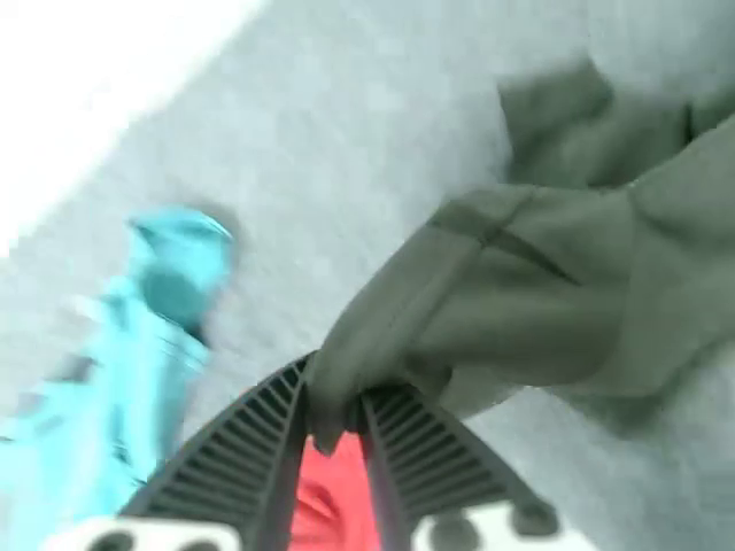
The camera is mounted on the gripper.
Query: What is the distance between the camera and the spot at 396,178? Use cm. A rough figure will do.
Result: The camera is 34 centimetres from the spot at 396,178.
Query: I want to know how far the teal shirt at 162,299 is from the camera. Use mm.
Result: Its depth is about 343 millimetres.
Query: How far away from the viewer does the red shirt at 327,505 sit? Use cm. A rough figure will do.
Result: Estimated at 30 centimetres.
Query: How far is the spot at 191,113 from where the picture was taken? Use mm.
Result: The camera is 402 millimetres from the spot at 191,113.
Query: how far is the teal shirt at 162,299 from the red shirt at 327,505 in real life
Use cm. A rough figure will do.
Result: Straight line: 17 centimetres.
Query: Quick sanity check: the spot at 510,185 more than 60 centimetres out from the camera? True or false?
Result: False.
